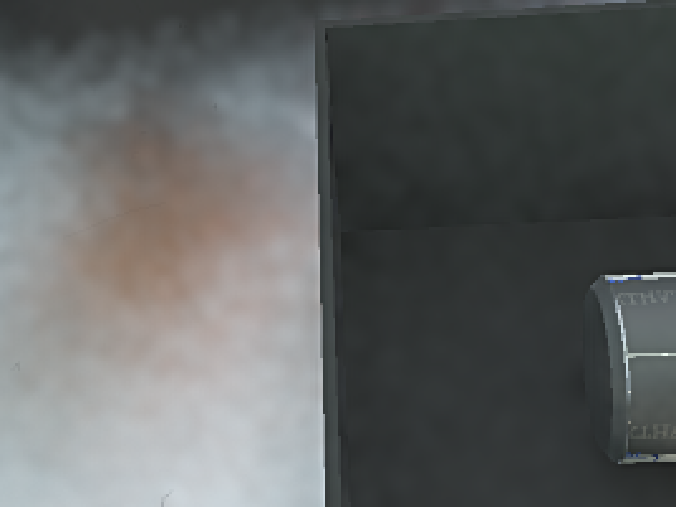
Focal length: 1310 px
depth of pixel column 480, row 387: 52.0 centimeters
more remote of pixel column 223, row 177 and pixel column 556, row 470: pixel column 223, row 177
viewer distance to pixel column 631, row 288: 46.7 centimeters
